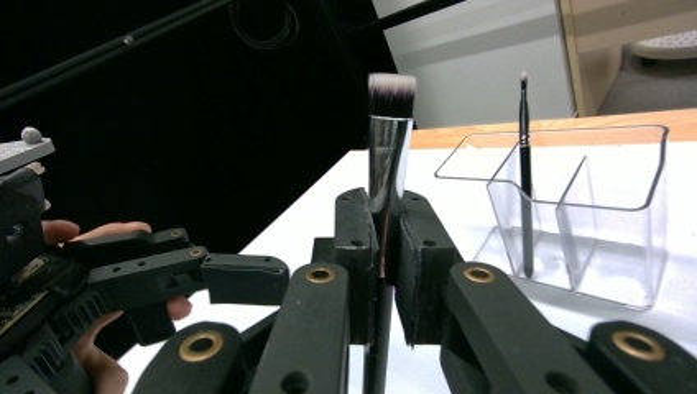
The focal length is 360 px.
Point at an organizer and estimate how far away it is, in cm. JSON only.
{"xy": [595, 230], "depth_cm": 20.8}
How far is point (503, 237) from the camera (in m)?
0.263
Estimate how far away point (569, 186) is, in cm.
22.9
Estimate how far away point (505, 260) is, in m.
0.285
